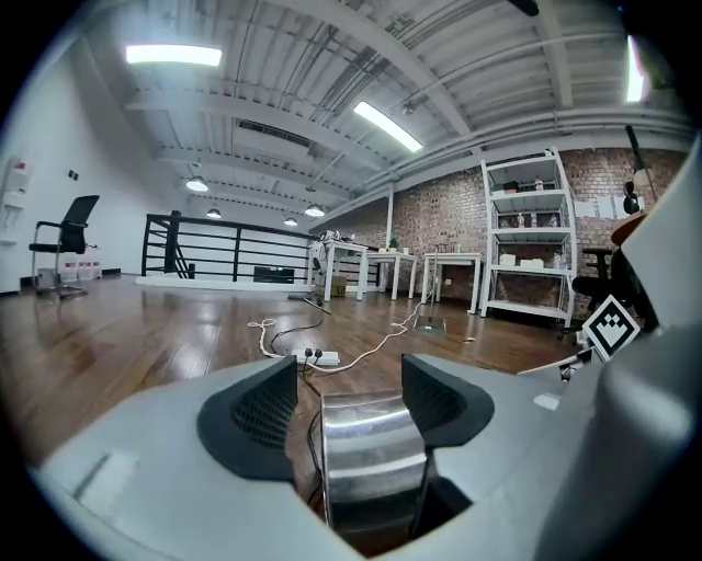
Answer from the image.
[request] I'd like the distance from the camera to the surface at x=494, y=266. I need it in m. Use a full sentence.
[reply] The camera is separated from the surface at x=494, y=266 by 1.514 metres.
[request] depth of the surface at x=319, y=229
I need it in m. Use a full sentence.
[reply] The estimated depth of the surface at x=319, y=229 from the camera is 6.575 metres.
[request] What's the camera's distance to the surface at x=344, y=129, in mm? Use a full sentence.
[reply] The surface at x=344, y=129 lies at roughly 2412 millimetres from the camera.
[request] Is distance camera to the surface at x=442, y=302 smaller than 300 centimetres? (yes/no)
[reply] Yes.
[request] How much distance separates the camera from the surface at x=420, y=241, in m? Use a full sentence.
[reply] In this image, the depth of the surface at x=420, y=241 is roughly 3.020 metres.
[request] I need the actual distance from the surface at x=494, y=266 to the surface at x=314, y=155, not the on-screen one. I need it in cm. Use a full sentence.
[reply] Going straight from the surface at x=494, y=266 to the surface at x=314, y=155 covers 384.9 centimetres.
